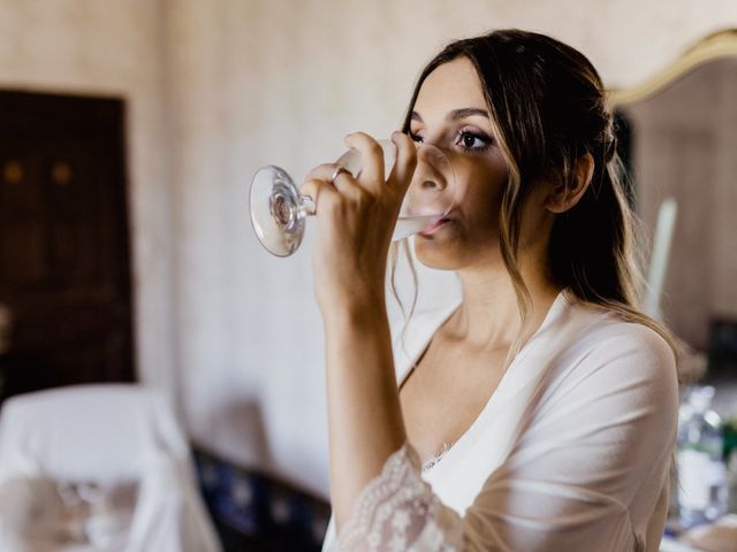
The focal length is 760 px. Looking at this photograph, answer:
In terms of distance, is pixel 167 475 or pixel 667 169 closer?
pixel 667 169

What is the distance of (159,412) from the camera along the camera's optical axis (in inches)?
117

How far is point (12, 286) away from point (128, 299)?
0.56 meters

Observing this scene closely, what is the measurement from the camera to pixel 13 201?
3.40 metres

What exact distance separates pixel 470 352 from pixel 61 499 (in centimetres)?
225

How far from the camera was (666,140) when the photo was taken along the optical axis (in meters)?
1.85

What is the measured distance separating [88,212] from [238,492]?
151 cm

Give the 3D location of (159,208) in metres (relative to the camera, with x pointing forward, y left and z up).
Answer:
(3.89, 1.06, 0.34)

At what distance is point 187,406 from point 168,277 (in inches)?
26.6

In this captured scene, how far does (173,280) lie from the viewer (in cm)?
397

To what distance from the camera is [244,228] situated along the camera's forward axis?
11.2ft

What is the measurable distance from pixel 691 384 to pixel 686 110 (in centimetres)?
65

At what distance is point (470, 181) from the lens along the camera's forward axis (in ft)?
2.71

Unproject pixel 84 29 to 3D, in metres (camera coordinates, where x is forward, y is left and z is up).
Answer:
(3.58, 1.33, 1.16)

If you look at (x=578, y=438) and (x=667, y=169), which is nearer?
(x=578, y=438)

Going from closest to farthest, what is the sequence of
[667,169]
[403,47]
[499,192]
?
[499,192]
[667,169]
[403,47]

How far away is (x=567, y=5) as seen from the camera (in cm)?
201

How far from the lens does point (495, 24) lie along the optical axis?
2.19 m

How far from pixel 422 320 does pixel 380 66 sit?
163cm

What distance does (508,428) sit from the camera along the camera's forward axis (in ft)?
2.59

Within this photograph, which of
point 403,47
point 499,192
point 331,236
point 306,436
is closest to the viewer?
point 331,236

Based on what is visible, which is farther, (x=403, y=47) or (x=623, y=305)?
(x=403, y=47)

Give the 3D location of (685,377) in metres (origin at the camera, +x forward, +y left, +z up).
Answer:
(1.81, -0.75, -0.24)
